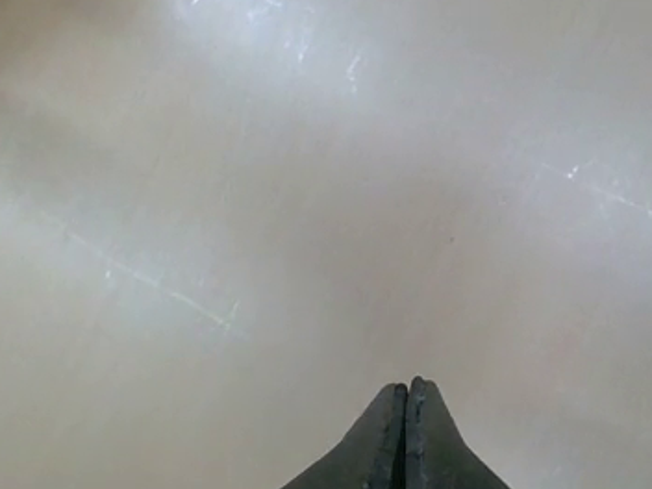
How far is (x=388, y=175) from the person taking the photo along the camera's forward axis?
25.4 centimetres

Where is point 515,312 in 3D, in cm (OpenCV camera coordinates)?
(6.5, 2.3, 24.6)

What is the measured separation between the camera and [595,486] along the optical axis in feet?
0.797

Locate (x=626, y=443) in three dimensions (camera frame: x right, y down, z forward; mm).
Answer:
(105, 70, 240)

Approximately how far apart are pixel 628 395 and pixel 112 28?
0.220 meters

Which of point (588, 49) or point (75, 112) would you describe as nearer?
point (588, 49)

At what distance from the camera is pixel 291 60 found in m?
0.259

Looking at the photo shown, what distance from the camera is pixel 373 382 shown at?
25.8cm

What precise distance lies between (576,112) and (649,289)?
0.065 m

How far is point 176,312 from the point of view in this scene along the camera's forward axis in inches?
10.75

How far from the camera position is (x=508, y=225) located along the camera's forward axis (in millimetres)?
245

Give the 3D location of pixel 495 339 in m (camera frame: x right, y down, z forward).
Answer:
(0.059, 0.033, 0.248)

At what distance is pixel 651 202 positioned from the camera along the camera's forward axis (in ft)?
0.770

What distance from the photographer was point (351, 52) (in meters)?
0.254

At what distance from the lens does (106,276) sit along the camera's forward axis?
0.913ft

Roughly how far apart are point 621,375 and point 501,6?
5.16 inches

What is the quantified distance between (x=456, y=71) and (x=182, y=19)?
0.315 feet

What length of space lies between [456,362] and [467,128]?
8.0 cm

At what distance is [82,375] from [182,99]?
4.24 inches
